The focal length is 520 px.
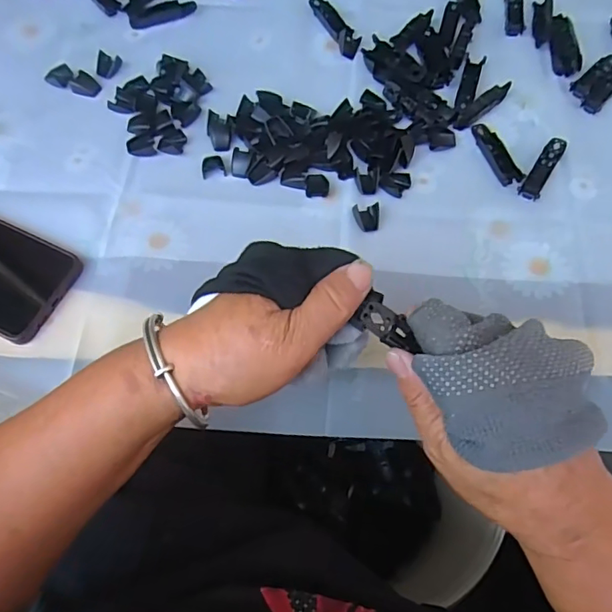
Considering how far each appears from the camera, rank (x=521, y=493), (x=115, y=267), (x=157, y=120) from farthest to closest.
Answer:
(x=157, y=120)
(x=115, y=267)
(x=521, y=493)

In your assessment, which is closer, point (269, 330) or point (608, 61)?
point (269, 330)

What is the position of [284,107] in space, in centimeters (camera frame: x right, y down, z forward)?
(-1.8, -16.9, 45.8)

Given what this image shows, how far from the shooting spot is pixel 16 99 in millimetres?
478

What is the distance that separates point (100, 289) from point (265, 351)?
209 mm

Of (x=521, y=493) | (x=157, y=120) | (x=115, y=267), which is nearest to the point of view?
(x=521, y=493)

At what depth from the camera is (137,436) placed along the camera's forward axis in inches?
9.64

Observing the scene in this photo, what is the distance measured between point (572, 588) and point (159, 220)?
1.181 feet

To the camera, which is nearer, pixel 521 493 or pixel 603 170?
pixel 521 493

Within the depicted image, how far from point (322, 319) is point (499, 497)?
0.373 feet

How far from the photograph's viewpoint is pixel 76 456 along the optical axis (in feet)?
0.775

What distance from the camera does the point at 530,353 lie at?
231 millimetres

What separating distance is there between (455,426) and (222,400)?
105 millimetres

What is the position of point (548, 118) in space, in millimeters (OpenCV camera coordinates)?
(206, -159, 455)

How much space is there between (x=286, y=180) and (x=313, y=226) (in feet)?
0.153

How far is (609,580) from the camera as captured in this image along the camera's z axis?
0.230 metres

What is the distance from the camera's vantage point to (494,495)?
0.233 metres

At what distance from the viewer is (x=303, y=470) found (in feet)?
2.262

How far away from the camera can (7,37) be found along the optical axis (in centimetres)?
50.9

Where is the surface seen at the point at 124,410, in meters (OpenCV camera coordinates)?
(-0.083, 0.047, 0.236)

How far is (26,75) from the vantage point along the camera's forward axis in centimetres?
48.7

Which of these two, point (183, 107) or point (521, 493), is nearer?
point (521, 493)

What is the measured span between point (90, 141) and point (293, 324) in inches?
12.51
